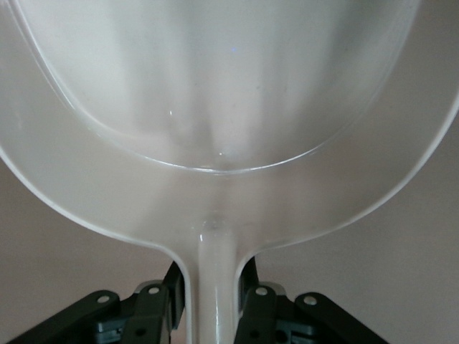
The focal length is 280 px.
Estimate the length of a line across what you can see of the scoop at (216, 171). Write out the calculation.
True span: about 18.2 cm
Opposite edges: (13, 171), (416, 171)
Span in the image = 416 - 13 = 403 px
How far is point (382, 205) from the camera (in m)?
0.198
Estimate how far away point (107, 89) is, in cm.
16.5
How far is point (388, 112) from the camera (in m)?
0.149
